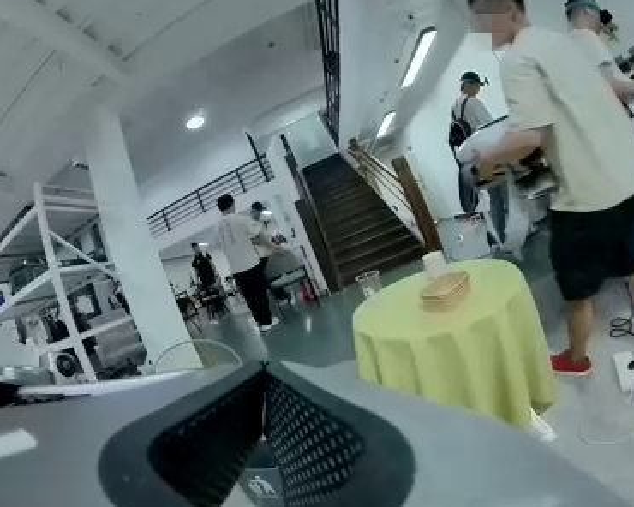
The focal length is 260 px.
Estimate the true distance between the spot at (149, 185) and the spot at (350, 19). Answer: They're about 7.99 metres apart.
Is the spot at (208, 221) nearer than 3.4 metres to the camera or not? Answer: No
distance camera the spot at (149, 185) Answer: The depth is 7.31 metres.
